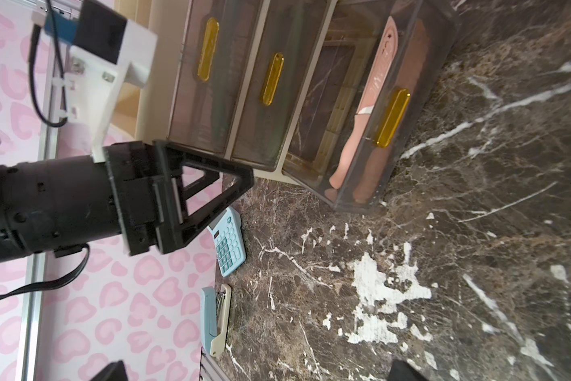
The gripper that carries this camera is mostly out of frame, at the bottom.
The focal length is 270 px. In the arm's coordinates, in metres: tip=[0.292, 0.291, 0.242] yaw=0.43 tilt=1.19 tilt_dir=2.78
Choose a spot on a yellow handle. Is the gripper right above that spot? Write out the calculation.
Yellow handle: pixel (211, 31)
Where the gripper would land: (521, 337)
Gap right in the image ≈ -0.105 m
Gap up in the image ≈ 0.248 m
Image right, in the arm's axes = (cos(yaw), sin(yaw)) = (cos(0.43), sin(0.43)) = (0.909, 0.417)
Image up, in the arm's axes = (-sin(yaw), cos(yaw)) = (-0.417, 0.909)
Move = gap right × image right + gap up × image up = -0.105 × (0.909, 0.417) + 0.248 × (-0.417, 0.909) = (-0.199, 0.182) m
Goal = tip + move = (0.292, 0.291) + (-0.199, 0.182) = (0.093, 0.473) m
Length of the move = √((-0.199)² + 0.182²) = 0.270 m
Lined up (within 0.02 m)? 0.270 ≥ 0.02, so no
